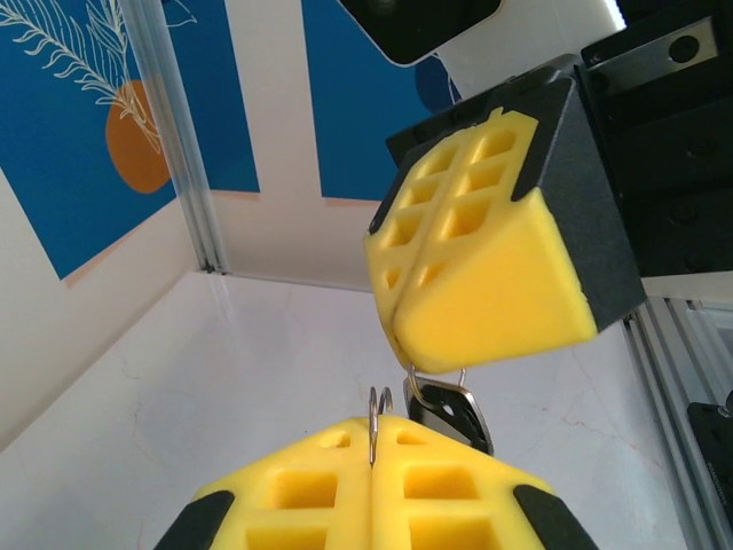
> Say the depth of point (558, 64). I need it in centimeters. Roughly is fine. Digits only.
11
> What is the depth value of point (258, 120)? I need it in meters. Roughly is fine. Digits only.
0.69
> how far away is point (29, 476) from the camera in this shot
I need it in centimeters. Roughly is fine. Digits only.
48
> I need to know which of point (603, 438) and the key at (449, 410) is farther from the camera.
point (603, 438)
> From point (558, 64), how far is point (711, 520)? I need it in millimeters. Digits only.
473
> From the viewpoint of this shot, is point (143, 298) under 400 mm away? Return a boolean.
False
